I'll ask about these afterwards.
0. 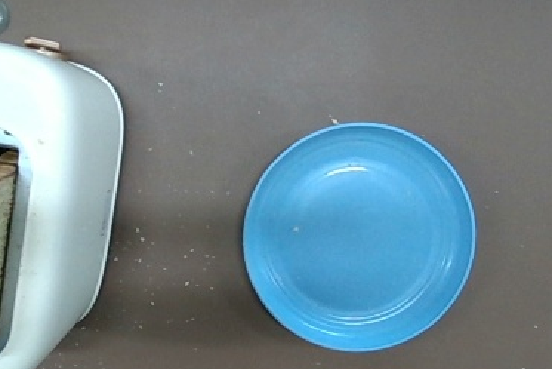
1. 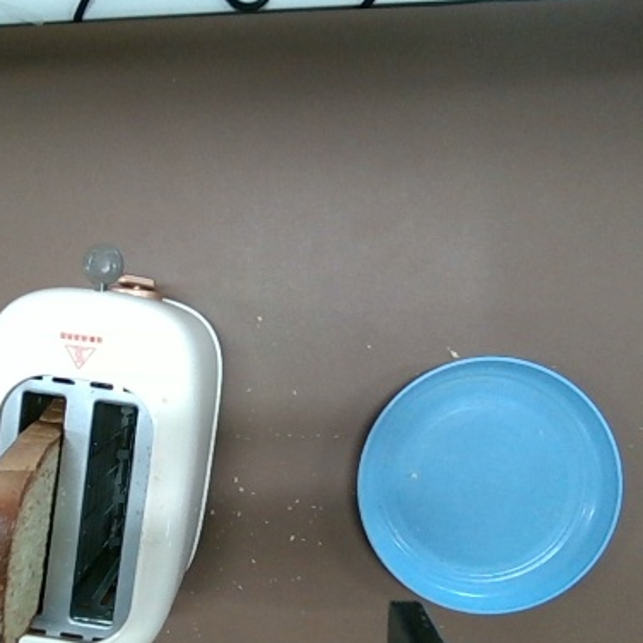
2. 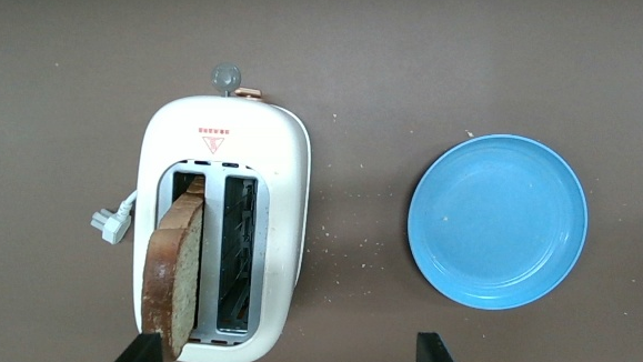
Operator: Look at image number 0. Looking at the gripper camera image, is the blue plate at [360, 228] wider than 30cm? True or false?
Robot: False.
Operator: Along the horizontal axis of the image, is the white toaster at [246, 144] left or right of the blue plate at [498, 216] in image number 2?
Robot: left
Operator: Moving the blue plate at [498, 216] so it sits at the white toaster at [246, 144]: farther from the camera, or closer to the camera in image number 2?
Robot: closer
